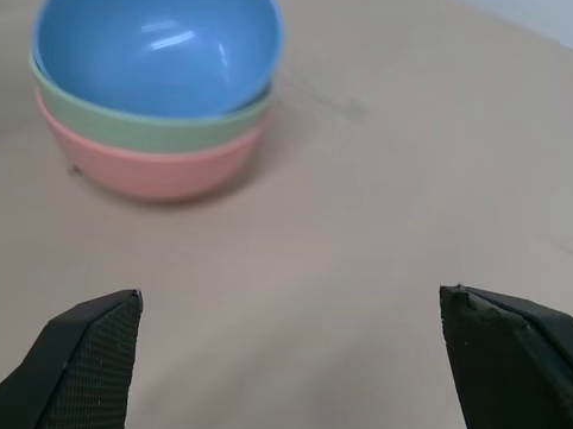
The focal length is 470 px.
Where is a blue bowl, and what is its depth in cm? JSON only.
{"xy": [153, 42], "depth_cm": 29.6}
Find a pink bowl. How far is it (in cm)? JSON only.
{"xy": [140, 175], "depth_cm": 24.8}
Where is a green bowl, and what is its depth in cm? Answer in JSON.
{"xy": [108, 127], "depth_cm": 22.9}
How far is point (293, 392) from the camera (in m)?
0.222
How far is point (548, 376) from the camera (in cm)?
6.4
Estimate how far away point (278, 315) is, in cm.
25.1
